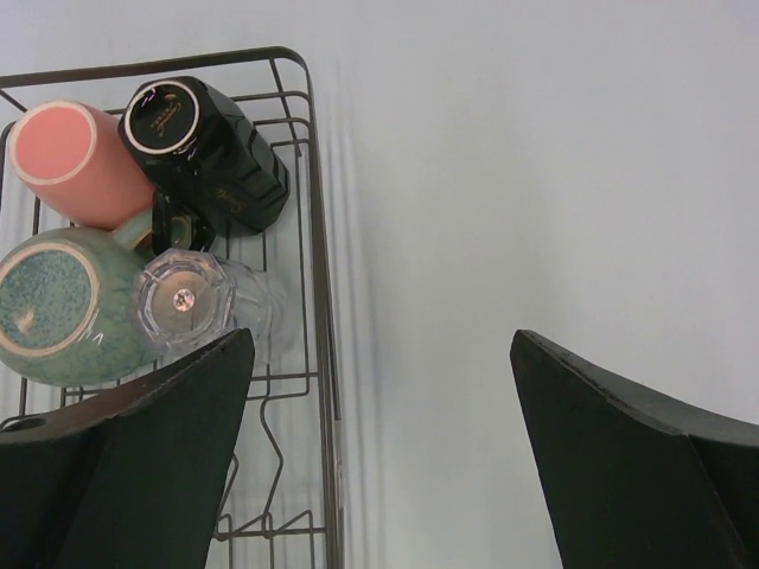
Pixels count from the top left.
1. If the robot exchanged the positions of the green cup at pixel (x=67, y=334) and the black cup at pixel (x=187, y=135), would the green cup at pixel (x=67, y=334) appear on the left or right of the black cup at pixel (x=187, y=135)?
right
2. If the gripper was sweeping leftward in the camera view to line up with the green cup at pixel (x=67, y=334) and stopped now, which describes its error, stopped short or overshot?
stopped short
3. Measured horizontally, which is nearer the left border of the photo: the black cup at pixel (x=187, y=135) or the pink mug?
the pink mug
4. Going to the pink mug and then back again, does the gripper move leftward first, in the camera's view?
yes
